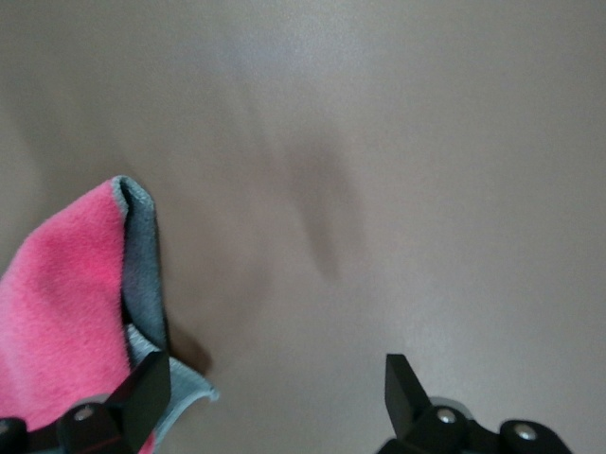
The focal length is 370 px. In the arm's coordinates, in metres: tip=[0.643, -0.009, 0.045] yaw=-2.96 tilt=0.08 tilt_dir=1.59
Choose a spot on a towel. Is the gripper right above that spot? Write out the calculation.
Towel: at (82, 317)
Spot straight below the gripper: (286, 320)
Offset right in the picture ≈ -0.093 m
Offset up in the picture ≈ 0.018 m
Picture right, in the arm's axes = (cos(yaw), sin(yaw)) = (cos(-2.96), sin(-2.96)) = (-0.984, -0.181)
Picture up, in the arm's axes = (-sin(yaw), cos(yaw)) = (0.181, -0.984)
Move = offset right · picture right + offset up · picture up = -0.093 · (-0.984, -0.181) + 0.018 · (0.181, -0.984) = (0.095, -0.001) m
Goal = tip + move = (0.643, -0.009) + (0.095, -0.001) = (0.738, -0.010) m
Distance to move = √(0.095² + (-0.001)²) = 0.095 m
Lined up (within 0.02 m)? 0.095 ≥ 0.02, so no
